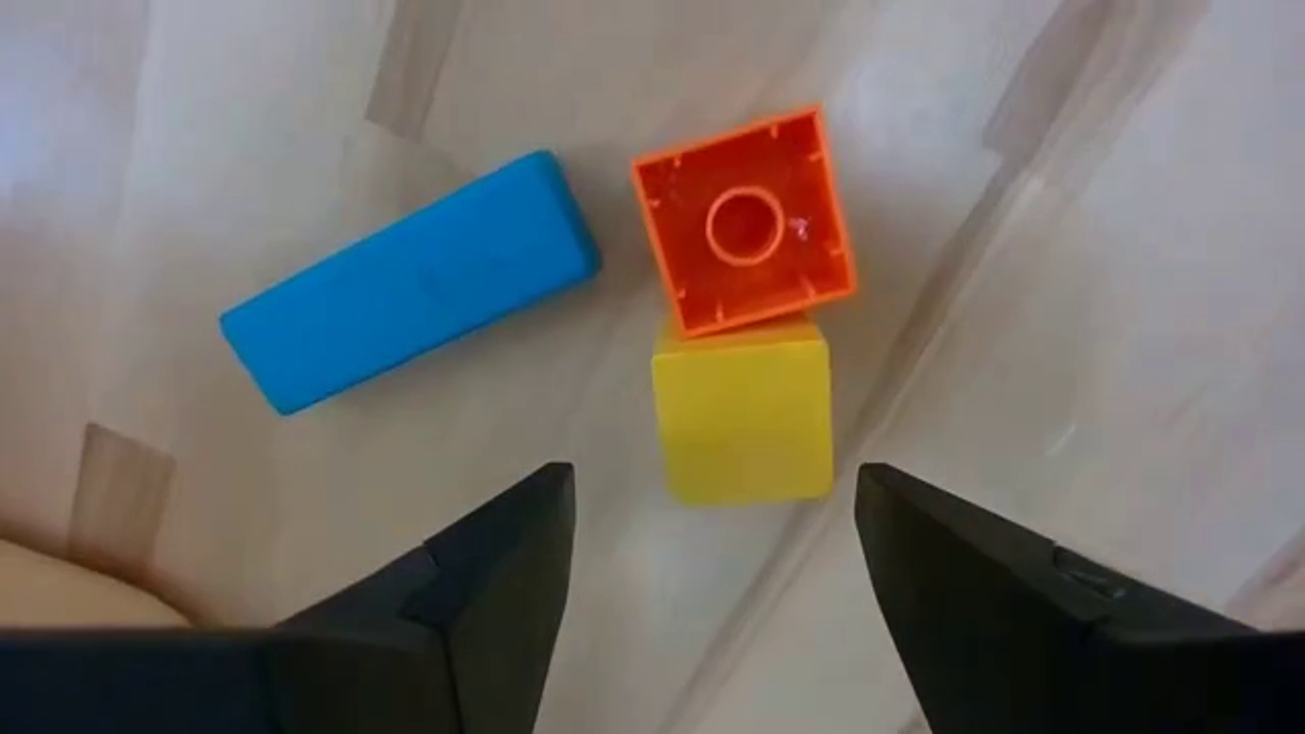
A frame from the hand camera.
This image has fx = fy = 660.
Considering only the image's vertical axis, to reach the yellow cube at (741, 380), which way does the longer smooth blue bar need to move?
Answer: down
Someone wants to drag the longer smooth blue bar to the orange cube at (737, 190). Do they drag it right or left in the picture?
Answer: right
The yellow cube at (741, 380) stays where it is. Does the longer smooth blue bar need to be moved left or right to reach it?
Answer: right
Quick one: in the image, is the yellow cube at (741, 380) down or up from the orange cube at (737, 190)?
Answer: down
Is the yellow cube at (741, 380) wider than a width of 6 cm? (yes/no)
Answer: no
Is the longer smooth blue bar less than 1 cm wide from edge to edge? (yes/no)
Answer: no
